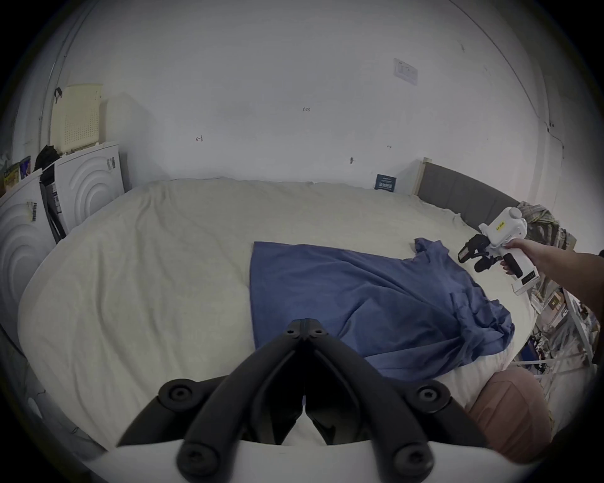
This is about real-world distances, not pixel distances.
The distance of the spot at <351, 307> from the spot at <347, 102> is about 116 centimeters.
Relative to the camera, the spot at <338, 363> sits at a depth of 6 centimeters.
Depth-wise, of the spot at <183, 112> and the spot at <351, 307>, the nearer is the spot at <351, 307>.
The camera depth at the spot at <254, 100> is 80 centimeters.
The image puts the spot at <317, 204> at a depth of 68 centimeters.
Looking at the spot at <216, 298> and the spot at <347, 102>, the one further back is the spot at <347, 102>.
